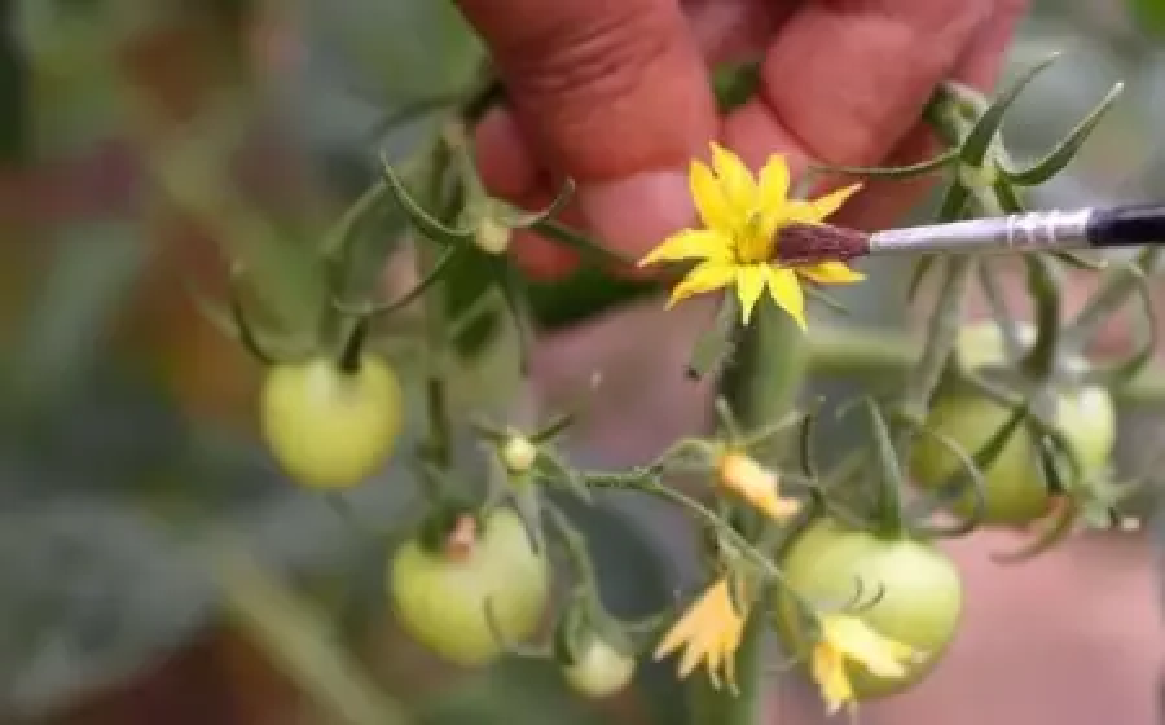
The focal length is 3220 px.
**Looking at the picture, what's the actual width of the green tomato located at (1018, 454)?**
Something like 0.023 metres.

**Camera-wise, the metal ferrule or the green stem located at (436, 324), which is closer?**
That would be the metal ferrule.

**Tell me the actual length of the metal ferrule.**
That's around 0.020 metres.

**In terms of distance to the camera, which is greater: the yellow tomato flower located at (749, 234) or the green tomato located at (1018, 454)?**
The green tomato sits farther back.

